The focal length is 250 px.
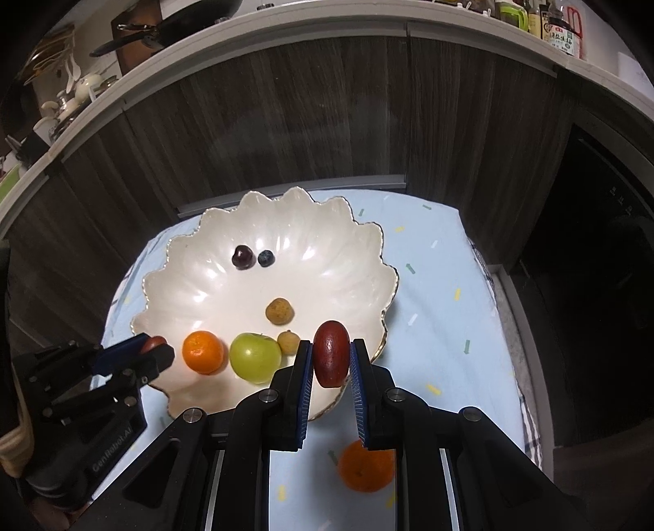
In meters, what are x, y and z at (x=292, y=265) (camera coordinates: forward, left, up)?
(0.315, 0.048, 0.020)

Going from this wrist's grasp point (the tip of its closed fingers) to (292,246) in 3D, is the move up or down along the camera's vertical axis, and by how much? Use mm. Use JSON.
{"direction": "up", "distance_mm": 81}

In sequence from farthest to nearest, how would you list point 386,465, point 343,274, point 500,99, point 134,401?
point 500,99, point 343,274, point 386,465, point 134,401

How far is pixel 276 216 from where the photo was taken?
1.038 feet

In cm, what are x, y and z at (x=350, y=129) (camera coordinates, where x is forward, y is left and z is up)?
(42.8, -3.8, 29.5)

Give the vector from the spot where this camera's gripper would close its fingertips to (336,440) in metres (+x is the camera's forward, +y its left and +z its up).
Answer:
(0.066, -0.004, -0.107)

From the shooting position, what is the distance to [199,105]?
1.170ft

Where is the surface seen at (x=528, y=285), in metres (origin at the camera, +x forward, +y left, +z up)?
(0.602, -0.607, -0.012)

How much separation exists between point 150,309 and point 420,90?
551 millimetres

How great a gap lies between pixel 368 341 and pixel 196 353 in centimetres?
16.8

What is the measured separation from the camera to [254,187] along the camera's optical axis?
537 millimetres

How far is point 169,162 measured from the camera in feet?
1.480

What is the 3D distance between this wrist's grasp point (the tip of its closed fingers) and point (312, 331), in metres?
0.132

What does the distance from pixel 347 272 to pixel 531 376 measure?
0.754m

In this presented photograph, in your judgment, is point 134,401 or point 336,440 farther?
point 336,440

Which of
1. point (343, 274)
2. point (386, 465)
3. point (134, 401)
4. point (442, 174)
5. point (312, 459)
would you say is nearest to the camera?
point (134, 401)

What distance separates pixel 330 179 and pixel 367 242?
32.5cm

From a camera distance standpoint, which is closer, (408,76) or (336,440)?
(336,440)

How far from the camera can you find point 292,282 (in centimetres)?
30.0

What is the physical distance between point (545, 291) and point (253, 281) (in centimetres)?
73.1

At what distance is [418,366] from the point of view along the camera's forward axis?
22.4 cm

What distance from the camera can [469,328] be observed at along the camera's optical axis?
235 millimetres

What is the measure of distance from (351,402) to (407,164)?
47.8 centimetres

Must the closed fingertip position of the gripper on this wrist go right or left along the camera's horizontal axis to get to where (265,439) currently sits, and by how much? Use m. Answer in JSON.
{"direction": "left", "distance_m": 0.019}

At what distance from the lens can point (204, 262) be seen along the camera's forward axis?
30.9cm

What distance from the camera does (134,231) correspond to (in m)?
0.612

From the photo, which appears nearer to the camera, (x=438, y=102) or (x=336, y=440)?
(x=336, y=440)
